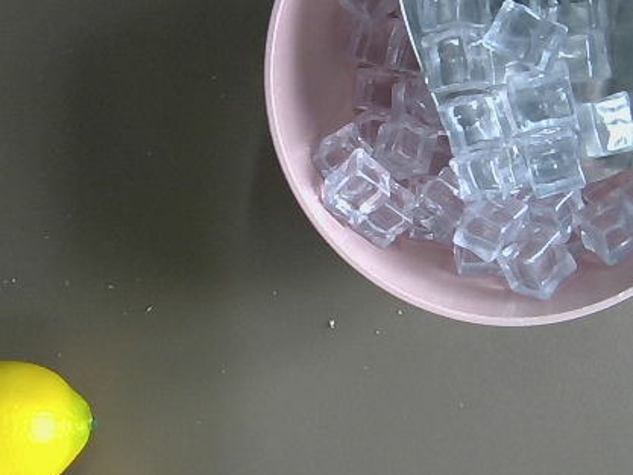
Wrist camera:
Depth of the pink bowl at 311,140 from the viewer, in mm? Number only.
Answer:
322
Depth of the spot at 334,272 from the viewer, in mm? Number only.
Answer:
380
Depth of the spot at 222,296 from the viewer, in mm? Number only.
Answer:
380
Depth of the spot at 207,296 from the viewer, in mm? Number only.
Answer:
380
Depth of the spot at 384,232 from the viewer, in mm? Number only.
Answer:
317
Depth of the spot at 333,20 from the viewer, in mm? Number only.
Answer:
329
